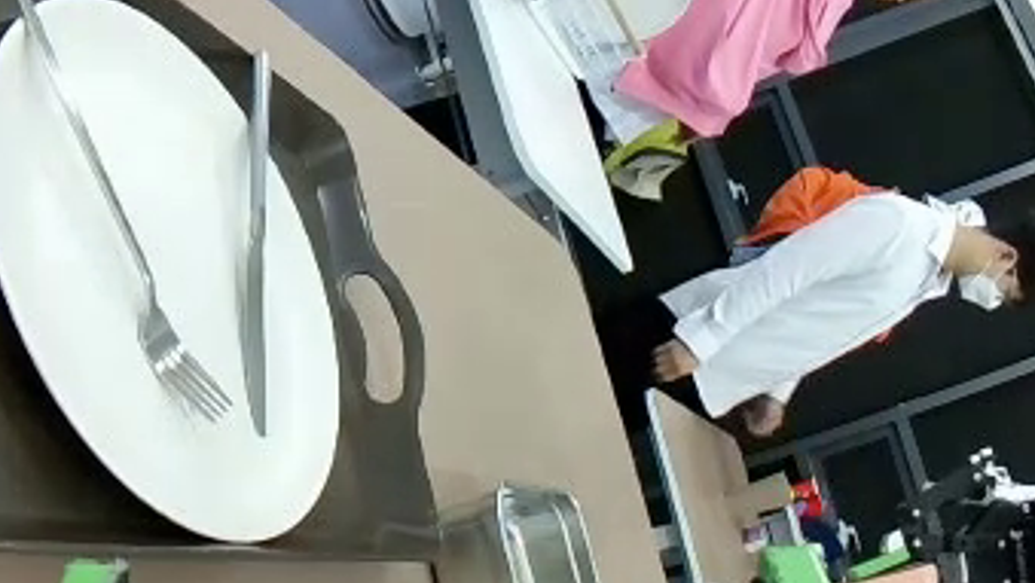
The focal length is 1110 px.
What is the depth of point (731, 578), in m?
2.328
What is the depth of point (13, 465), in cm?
36.2
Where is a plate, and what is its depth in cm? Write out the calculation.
Pixel: (169, 129)
Edge pixels: (40, 13), (277, 532)
Span in pixels = sqrt((277 - 40)^2 + (532 - 13)^2) = 571 px
True span: about 24.5 cm
Depth = focal length * true span / span in pixels = 1110 * 24.5 / 571 = 47.6 cm
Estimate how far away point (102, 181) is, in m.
0.442
